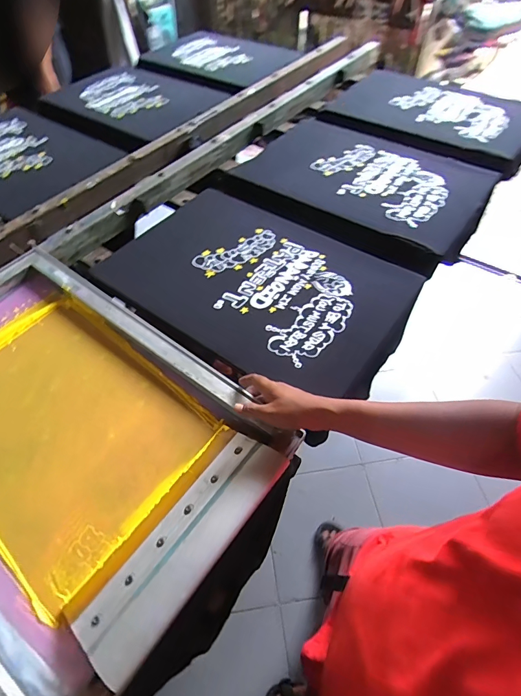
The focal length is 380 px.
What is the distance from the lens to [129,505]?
0.54 metres

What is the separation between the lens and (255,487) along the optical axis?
0.50 meters

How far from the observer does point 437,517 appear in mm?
1200

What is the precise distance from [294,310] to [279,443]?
0.937 feet

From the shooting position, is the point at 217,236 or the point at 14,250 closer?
the point at 14,250

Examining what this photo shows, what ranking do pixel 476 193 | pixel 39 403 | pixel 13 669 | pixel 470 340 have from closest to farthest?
pixel 13 669, pixel 39 403, pixel 476 193, pixel 470 340

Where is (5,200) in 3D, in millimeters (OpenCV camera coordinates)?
(-671, -388, 1009)

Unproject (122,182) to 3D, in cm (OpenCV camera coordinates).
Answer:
(-37.5, -44.9, 104.3)

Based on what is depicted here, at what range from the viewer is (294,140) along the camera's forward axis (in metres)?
1.14

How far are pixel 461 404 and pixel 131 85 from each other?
62.71 inches

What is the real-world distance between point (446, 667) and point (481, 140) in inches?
49.27

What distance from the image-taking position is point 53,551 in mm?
505

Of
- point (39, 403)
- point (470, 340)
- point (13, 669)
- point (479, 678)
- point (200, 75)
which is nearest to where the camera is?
point (479, 678)

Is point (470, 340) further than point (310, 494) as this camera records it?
Yes

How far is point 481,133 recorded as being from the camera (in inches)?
42.56

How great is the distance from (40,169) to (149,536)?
1.11m

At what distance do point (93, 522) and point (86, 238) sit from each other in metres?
0.62

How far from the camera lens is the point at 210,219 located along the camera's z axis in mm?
1046

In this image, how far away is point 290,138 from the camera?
1.15 m

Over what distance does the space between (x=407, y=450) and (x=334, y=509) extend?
0.96 metres

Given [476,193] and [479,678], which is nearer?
[479,678]

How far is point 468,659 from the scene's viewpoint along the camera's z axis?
9.49 inches

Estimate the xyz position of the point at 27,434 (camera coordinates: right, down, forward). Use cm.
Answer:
(-35.9, 13.4, 59.1)
